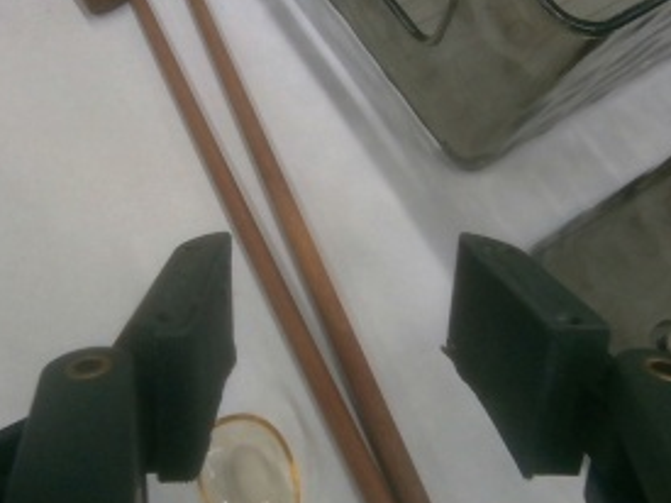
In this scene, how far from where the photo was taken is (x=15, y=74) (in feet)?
0.594

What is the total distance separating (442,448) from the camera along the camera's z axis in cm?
16.4

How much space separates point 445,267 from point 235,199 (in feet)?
0.241

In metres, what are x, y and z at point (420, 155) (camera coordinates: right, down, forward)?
(0.030, -0.034, 0.190)

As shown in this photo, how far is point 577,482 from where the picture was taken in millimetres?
165

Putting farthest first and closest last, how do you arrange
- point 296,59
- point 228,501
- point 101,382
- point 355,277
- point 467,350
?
1. point 296,59
2. point 355,277
3. point 228,501
4. point 467,350
5. point 101,382

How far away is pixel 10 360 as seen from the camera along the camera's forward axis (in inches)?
6.10

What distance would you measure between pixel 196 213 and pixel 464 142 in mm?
92

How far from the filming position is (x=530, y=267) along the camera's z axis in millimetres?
86

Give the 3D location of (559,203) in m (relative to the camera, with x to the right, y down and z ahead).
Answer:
(0.078, -0.017, 0.191)

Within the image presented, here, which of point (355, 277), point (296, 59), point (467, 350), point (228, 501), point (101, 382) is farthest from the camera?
point (296, 59)

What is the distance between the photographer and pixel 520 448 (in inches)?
3.10

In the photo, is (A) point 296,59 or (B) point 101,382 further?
(A) point 296,59

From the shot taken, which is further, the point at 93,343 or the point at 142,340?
the point at 93,343

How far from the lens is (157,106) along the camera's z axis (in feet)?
0.604

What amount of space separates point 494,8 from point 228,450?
14.0 centimetres

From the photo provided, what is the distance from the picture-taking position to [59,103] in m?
0.180

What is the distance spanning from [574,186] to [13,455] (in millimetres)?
187

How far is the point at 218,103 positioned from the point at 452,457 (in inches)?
5.52

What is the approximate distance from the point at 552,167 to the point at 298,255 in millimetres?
97

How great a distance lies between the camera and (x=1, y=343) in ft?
0.512

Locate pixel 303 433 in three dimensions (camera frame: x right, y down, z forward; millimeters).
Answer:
(-10, 54, 160)

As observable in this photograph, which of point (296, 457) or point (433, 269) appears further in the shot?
point (433, 269)
